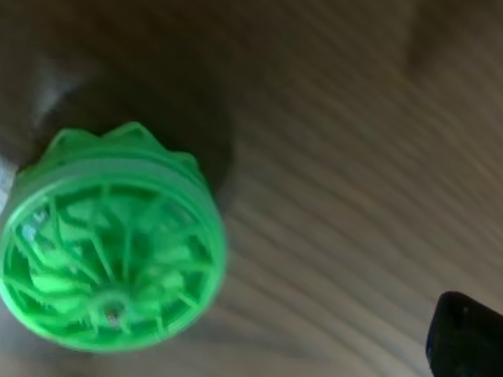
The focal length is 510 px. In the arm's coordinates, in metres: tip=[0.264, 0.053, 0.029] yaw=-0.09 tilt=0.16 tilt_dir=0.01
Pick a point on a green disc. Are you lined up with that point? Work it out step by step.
Green disc: at (109, 239)
Spot straight below the gripper: (165, 266)
Offset right in the image ≈ -0.012 m
Offset up in the image ≈ 0.007 m
Image right, in the arm's axes = (cos(yaw), sin(yaw)) = (cos(-0.09), sin(-0.09)) = (0.996, -0.090)
Image up, in the arm's axes = (-sin(yaw), cos(yaw)) = (0.090, 0.996)
Move = offset right × image right + offset up × image up = -0.012 × (0.996, -0.090) + 0.007 × (0.090, 0.996) = (-0.011, 0.008) m
Goal = tip + move = (0.264, 0.053) + (-0.011, 0.008) = (0.253, 0.061) m
Length of the move = √((-0.011)² + 0.008²) = 0.014 m
Lined up (within 0.02 m)? 0.014 < 0.02, so yes
